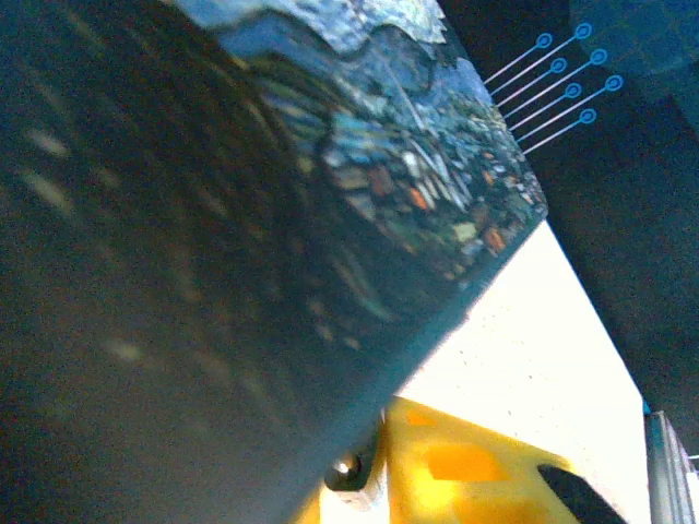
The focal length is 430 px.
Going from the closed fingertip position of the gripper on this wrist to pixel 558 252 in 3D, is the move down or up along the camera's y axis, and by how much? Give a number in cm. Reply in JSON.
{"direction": "up", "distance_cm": 4.4}

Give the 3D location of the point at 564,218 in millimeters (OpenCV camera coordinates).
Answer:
(279, -55, 550)

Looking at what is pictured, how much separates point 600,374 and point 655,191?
0.828ft

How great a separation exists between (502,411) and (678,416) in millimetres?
459

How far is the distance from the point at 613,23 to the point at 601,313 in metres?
0.349

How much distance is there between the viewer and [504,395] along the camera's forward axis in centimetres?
21.8

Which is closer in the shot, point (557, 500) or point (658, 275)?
point (557, 500)

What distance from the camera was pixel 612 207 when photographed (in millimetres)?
519

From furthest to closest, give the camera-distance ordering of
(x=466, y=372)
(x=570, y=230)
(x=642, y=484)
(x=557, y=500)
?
1. (x=570, y=230)
2. (x=642, y=484)
3. (x=466, y=372)
4. (x=557, y=500)

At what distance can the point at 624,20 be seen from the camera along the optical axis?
48.3cm

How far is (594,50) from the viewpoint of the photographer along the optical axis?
0.503 metres

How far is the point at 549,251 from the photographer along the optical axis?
444 mm

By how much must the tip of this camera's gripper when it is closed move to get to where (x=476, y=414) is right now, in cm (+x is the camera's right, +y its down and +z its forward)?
(5.6, 3.4, 9.6)

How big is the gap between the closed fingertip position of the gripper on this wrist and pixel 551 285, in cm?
34.7

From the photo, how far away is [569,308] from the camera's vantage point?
1.321ft

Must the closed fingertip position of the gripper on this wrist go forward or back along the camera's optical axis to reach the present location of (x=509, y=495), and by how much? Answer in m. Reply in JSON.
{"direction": "back", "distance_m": 0.036}

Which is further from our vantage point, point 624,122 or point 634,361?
point 634,361

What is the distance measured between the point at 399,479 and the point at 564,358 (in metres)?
0.307

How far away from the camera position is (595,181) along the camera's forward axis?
523 mm

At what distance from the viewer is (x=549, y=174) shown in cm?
55.2

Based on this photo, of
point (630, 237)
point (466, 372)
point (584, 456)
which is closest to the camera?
point (466, 372)

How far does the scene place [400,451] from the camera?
0.067 m

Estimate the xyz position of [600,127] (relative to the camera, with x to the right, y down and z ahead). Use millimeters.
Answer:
(305, -163, 512)

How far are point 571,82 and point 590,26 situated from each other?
0.206 ft

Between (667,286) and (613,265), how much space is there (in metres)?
0.061

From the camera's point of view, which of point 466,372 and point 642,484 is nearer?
point 466,372

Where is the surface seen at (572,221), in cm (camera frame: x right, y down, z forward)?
(28.8, -5.2, 54.5)
